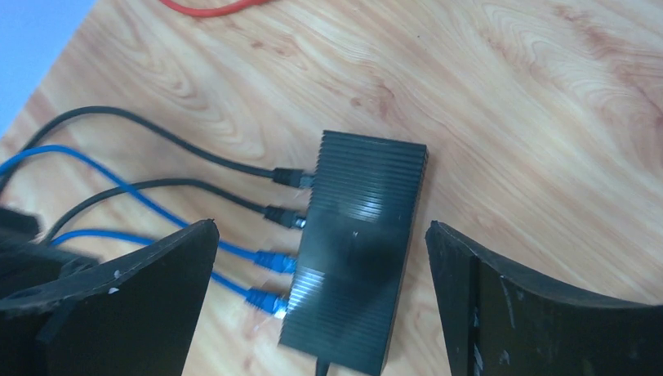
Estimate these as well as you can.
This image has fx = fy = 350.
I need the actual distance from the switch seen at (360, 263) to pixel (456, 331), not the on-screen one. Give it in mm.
99
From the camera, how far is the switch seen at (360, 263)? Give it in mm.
208
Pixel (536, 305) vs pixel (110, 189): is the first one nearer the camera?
Yes
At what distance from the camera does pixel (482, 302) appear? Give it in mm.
92
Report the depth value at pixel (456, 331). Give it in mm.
112
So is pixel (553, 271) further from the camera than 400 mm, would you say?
No
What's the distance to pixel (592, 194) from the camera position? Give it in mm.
200
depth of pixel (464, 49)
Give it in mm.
228
